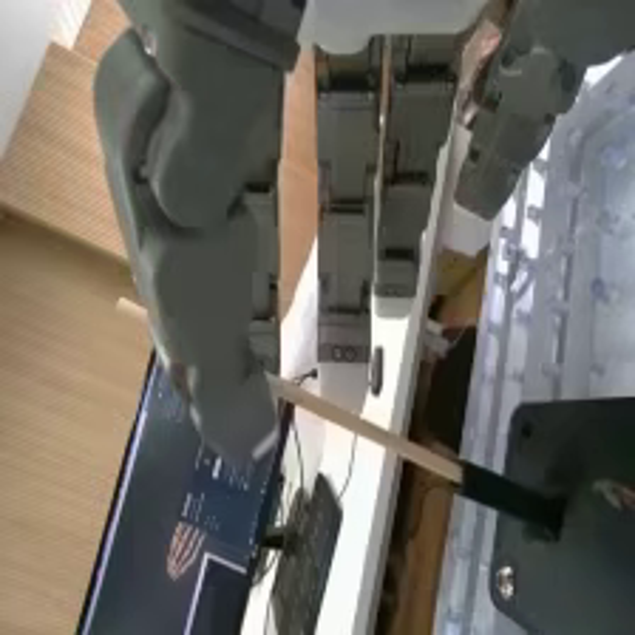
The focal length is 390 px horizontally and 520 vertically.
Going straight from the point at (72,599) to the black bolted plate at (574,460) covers 2.73 m.
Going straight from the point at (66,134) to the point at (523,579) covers 2.82 m.
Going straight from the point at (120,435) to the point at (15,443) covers 0.54 m.
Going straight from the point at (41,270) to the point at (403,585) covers 2.43 m.
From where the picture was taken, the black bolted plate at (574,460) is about 0.15 m away.
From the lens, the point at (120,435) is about 2.31 m away.
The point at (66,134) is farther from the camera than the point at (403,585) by 0.51 m.
